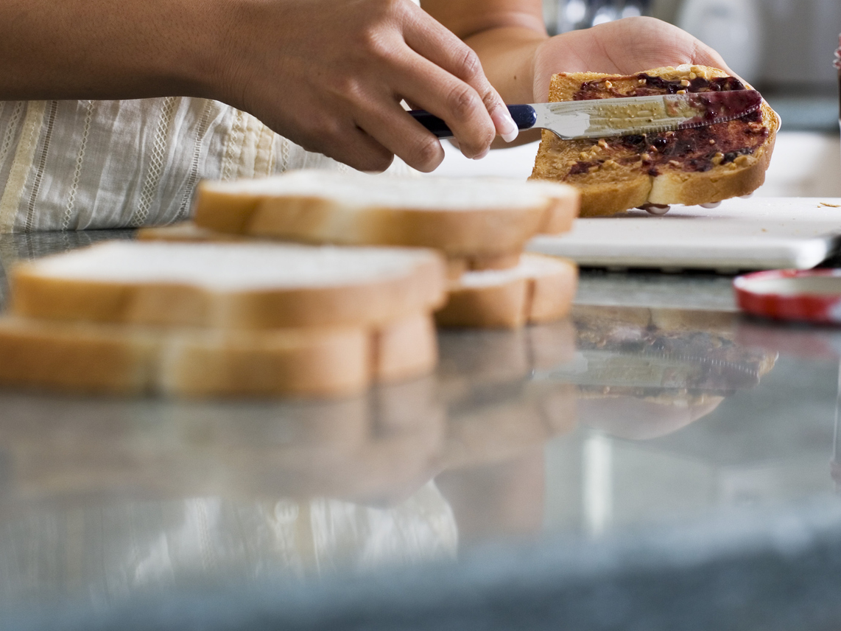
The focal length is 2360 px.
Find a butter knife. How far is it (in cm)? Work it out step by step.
Pixel: (621, 114)
Edge pixels: (409, 114), (759, 105)
Size in pixels = sqrt((759 - 409)^2 + (114 - 105)^2) = 350 px
Real size: about 15.0 cm
Distance from the camera = focal length * real size / size in pixels = 2360 * 15.0 / 350 = 101.1 cm
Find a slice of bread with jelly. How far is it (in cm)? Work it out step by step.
Pixel: (660, 152)
Edge pixels: (539, 148), (773, 142)
Size in pixels = sqrt((773 - 539)^2 + (148 - 142)^2) = 234 px
Real size: about 10.1 cm
Distance from the camera = focal length * real size / size in pixels = 2360 * 10.1 / 234 = 101.9 cm
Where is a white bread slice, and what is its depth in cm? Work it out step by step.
Pixel: (230, 284)
Edge pixels: (11, 284), (445, 284)
Size in pixels = 445 - 11 = 434 px
Real size: about 12.3 cm
Distance from the camera = focal length * real size / size in pixels = 2360 * 12.3 / 434 = 66.9 cm
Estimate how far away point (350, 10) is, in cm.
90.8
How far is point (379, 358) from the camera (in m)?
0.679
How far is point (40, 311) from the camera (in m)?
0.677
